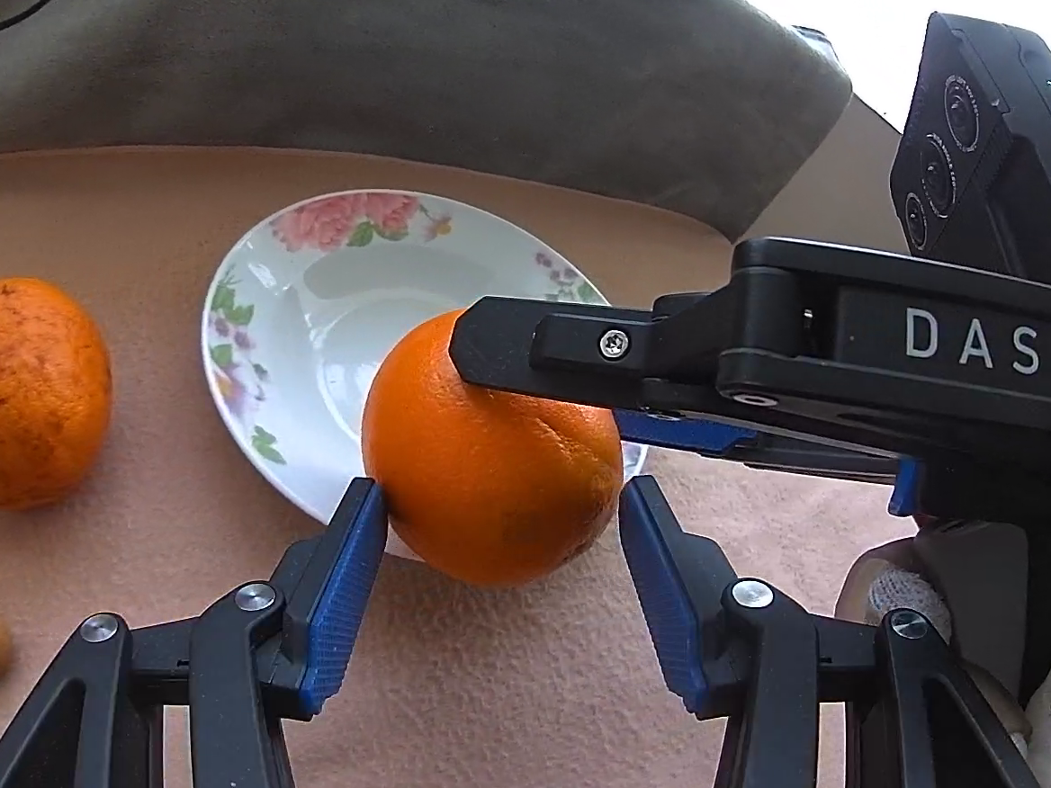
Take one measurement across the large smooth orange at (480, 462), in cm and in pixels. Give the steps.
Physical span ≈ 6.1 cm
Opposite edges: (370, 390), (594, 538)
Span in pixels = √((594 - 370)² + (538 - 390)²) = 268 px
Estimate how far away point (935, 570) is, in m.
0.082
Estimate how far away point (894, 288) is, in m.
0.055
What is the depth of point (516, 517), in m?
0.110
